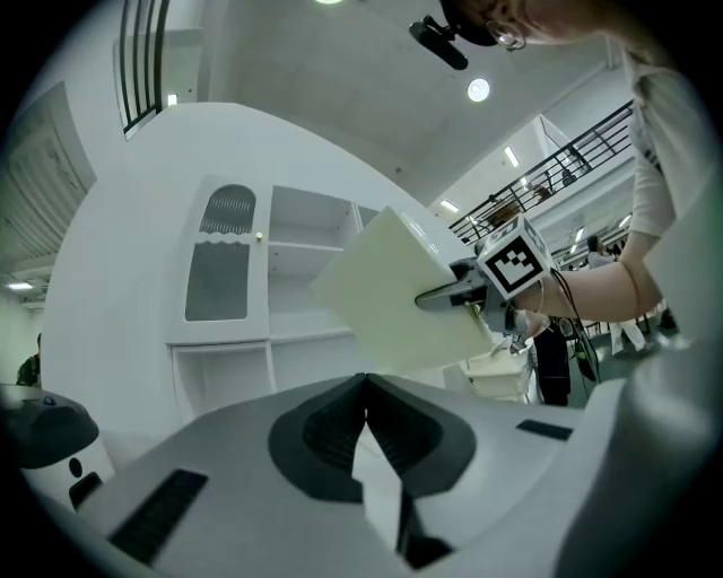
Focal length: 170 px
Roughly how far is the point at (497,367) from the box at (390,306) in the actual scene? approx. 134.1 cm
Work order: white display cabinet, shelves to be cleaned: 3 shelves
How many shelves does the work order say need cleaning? 3 shelves
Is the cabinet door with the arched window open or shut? The cabinet door is shut.
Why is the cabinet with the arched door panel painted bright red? It's white, not red.
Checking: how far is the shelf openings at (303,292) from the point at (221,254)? approx. 39.1 cm
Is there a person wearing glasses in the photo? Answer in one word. Yes
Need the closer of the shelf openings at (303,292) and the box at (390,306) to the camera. the box
